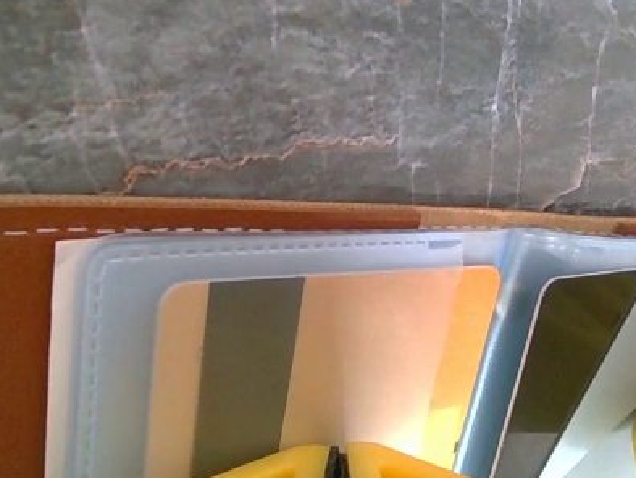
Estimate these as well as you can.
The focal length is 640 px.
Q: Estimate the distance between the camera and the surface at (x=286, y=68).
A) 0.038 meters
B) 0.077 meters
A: B
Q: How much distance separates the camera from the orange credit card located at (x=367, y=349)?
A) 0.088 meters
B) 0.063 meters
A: A
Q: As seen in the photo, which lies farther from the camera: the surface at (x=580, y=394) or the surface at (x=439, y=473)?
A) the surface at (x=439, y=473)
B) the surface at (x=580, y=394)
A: B
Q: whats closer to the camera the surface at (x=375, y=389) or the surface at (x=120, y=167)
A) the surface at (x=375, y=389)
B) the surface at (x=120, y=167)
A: B
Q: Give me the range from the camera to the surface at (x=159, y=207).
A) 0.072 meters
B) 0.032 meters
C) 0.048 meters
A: A
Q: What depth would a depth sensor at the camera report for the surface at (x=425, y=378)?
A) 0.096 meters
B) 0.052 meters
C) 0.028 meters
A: A
